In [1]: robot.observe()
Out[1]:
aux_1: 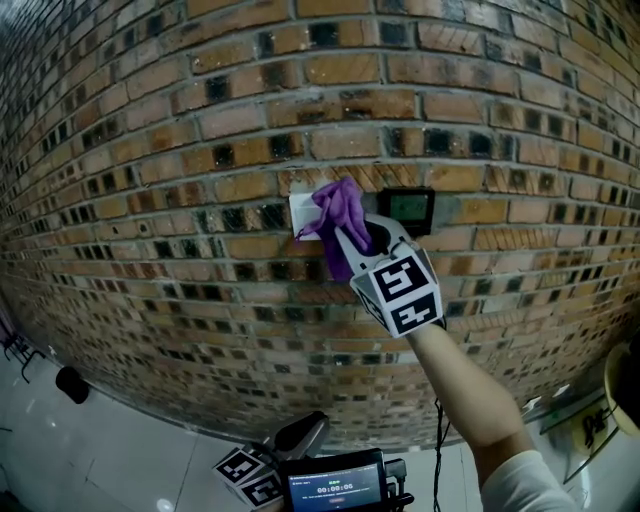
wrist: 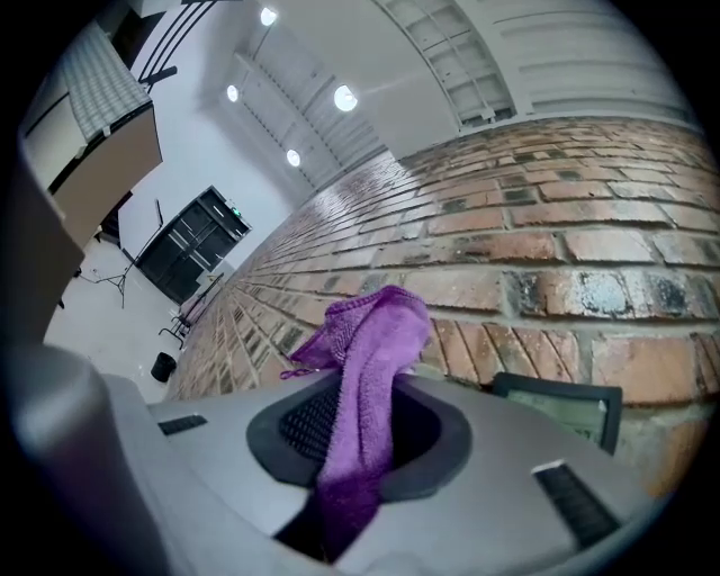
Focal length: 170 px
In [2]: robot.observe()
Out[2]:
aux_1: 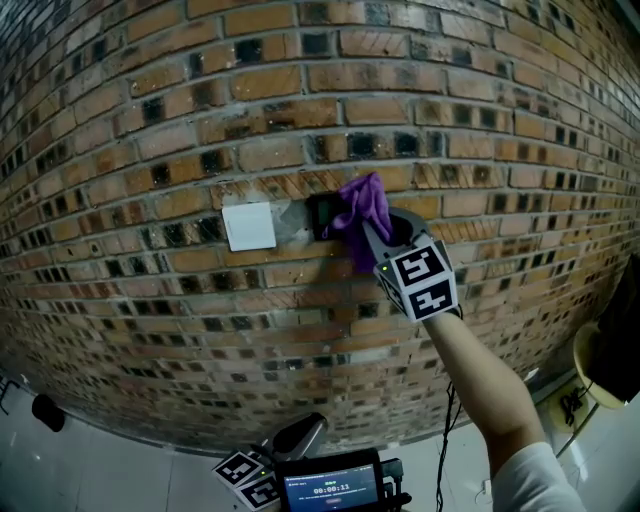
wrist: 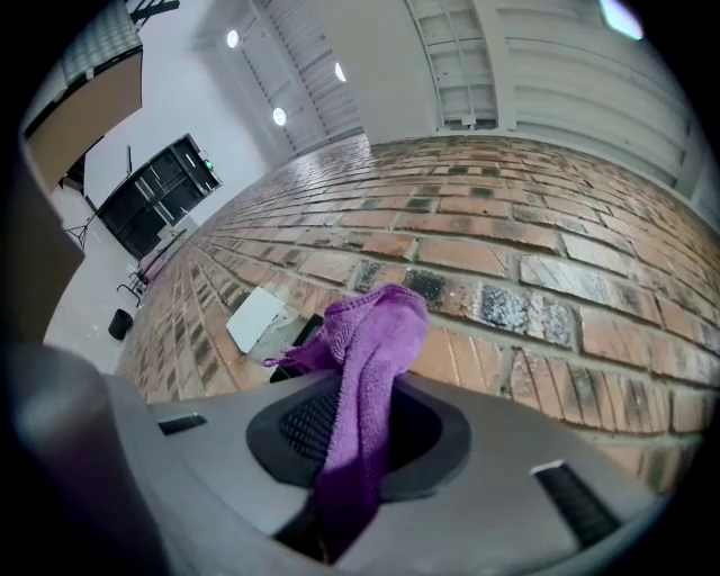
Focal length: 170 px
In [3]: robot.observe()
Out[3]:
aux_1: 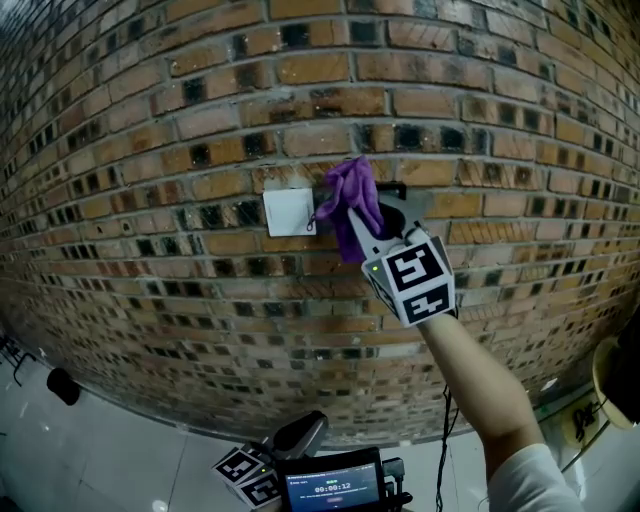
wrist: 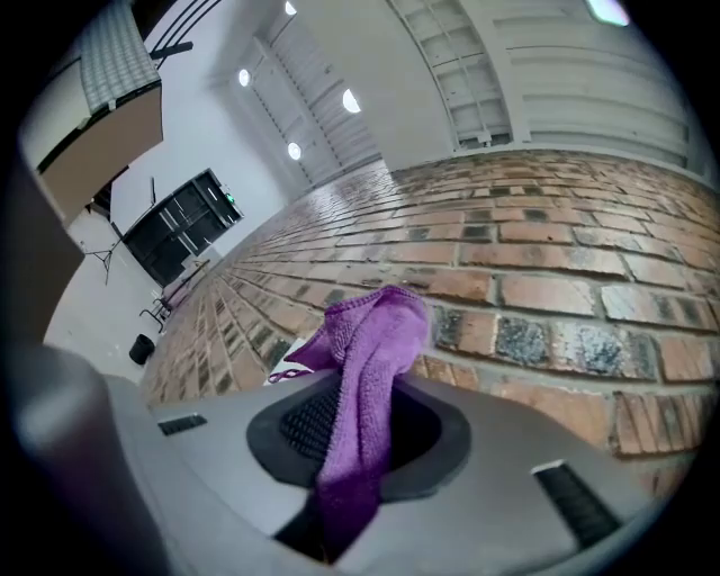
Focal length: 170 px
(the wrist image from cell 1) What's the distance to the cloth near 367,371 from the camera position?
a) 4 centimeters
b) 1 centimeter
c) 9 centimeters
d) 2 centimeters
c)
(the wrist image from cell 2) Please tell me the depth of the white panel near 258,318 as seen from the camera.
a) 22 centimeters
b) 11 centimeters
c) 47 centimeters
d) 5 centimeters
a)
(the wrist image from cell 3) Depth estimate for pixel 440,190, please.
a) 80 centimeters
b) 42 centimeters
b)
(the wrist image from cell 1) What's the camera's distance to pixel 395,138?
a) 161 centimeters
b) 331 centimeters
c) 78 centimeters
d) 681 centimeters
c)
